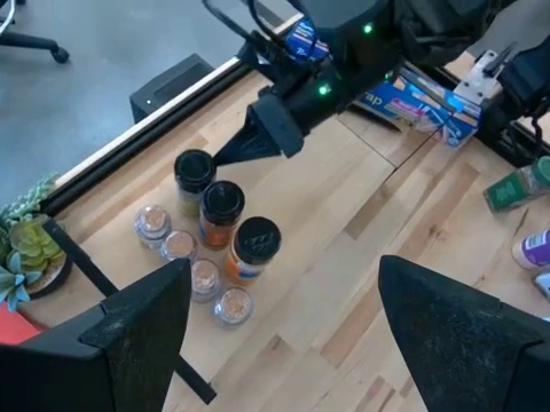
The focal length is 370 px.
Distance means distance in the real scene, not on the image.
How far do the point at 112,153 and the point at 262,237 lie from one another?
29.0cm

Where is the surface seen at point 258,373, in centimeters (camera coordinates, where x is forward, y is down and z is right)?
(45.4, 20.7, -2.1)

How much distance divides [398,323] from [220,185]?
298 mm

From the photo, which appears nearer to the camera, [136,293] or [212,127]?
[136,293]

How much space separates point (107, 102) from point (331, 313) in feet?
4.392

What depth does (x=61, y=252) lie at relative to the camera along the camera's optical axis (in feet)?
1.302

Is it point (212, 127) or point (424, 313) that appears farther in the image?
point (212, 127)

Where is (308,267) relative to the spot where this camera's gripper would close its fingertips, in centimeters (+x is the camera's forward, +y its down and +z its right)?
(41.5, 6.6, 4.4)

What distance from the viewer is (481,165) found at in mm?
671

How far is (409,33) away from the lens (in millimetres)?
317

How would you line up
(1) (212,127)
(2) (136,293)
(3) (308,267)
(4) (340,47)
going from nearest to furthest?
(2) (136,293), (4) (340,47), (3) (308,267), (1) (212,127)

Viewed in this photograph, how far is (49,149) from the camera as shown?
4.341 feet

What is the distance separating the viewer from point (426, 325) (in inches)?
3.31

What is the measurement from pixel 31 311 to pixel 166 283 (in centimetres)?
44.6

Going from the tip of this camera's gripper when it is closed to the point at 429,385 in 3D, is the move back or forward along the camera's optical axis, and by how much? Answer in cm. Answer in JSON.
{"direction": "back", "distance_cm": 2.5}

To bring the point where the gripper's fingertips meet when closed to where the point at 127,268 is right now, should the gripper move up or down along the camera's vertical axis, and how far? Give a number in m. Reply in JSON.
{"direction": "down", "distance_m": 0.054}

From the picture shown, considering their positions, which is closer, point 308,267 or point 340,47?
point 340,47

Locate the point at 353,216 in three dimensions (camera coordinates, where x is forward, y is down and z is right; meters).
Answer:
(0.522, 0.015, 0.107)

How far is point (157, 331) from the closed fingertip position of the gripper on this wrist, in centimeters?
4.3

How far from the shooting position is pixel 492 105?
0.656m

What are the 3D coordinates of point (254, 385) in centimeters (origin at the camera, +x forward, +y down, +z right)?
(44.8, 21.9, -2.5)

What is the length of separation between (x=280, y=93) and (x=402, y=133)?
0.371 m

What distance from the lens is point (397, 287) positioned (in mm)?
97

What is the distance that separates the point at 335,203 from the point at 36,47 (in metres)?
1.494

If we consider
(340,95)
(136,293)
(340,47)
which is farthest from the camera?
(340,95)

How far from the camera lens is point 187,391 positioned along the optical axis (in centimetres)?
42.8

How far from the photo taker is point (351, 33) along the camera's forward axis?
0.294m
